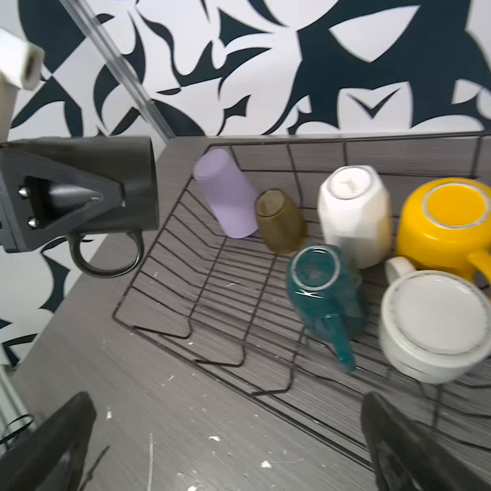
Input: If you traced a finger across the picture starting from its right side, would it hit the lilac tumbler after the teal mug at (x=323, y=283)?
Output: yes
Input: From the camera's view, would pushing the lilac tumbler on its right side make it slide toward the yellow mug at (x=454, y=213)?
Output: no
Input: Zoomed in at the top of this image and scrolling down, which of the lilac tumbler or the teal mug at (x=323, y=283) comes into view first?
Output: the lilac tumbler
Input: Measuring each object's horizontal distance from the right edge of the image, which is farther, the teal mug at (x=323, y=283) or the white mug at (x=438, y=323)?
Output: the teal mug
